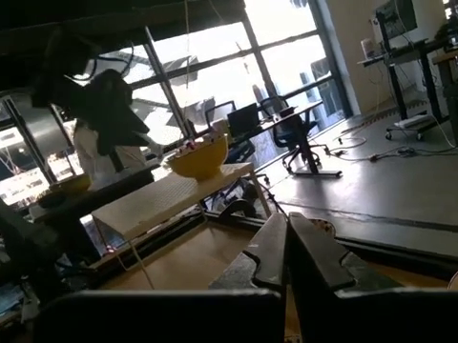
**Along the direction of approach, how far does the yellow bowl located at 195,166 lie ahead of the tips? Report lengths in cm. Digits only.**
38.7

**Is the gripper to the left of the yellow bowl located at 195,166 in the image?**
no

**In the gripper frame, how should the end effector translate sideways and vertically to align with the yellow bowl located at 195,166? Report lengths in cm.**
11.7 left, 11.6 down

